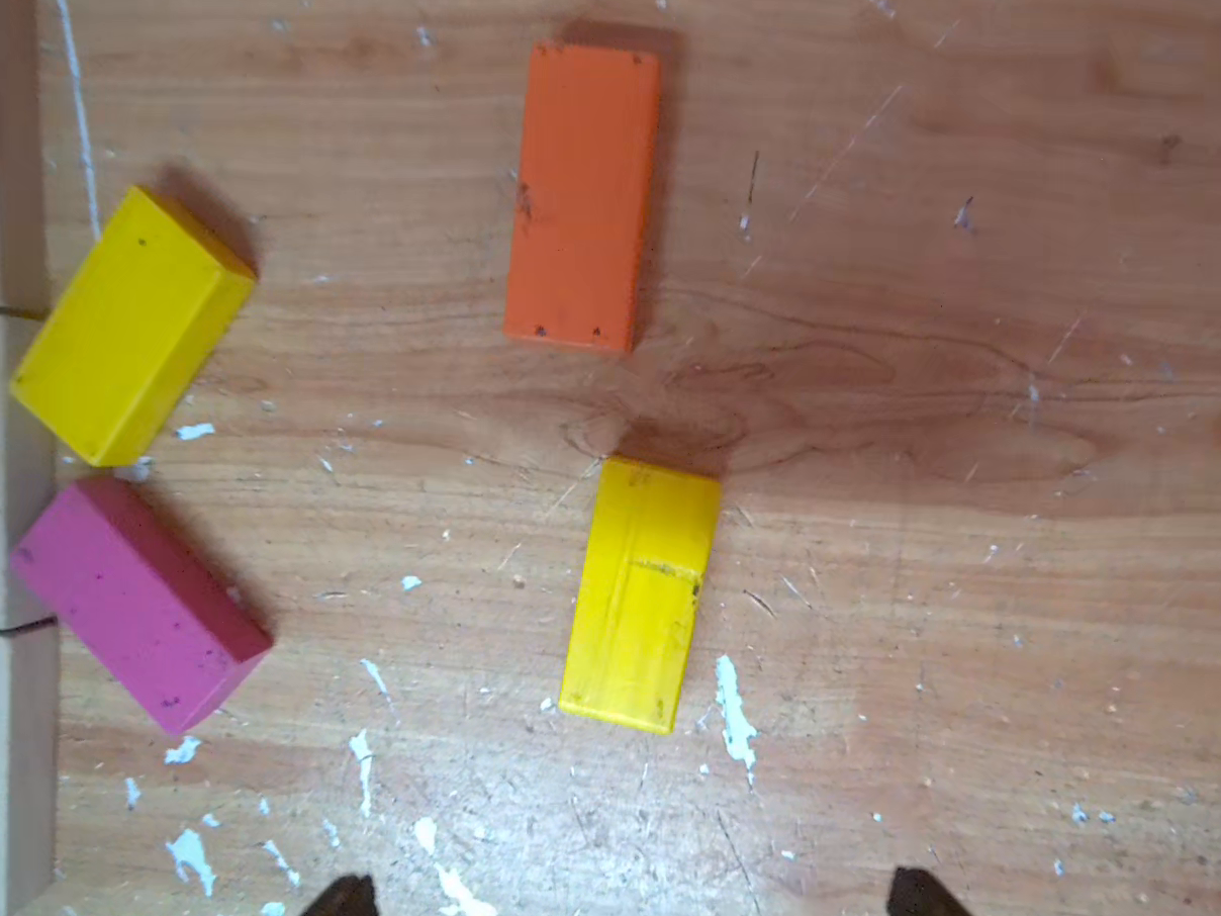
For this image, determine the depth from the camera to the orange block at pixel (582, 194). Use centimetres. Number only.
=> 15.4
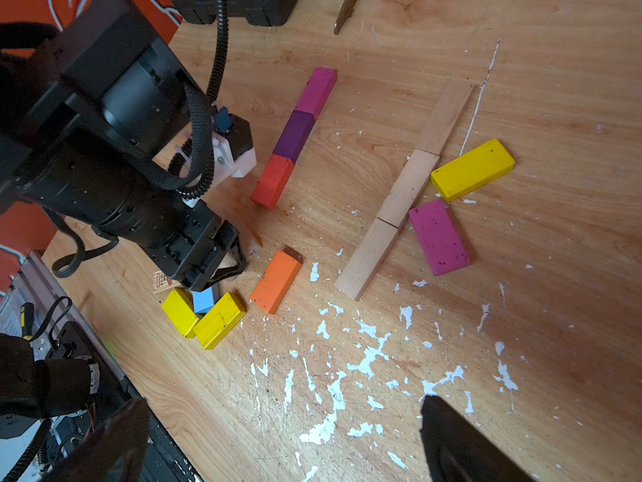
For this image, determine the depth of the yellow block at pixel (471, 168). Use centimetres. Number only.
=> 26.1
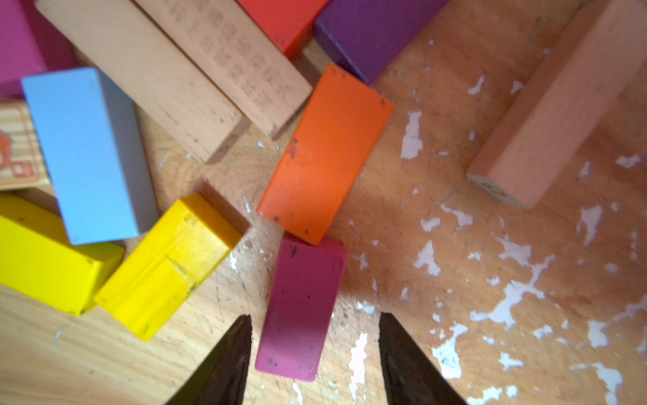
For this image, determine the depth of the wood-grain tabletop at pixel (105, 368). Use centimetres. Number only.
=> 12.0
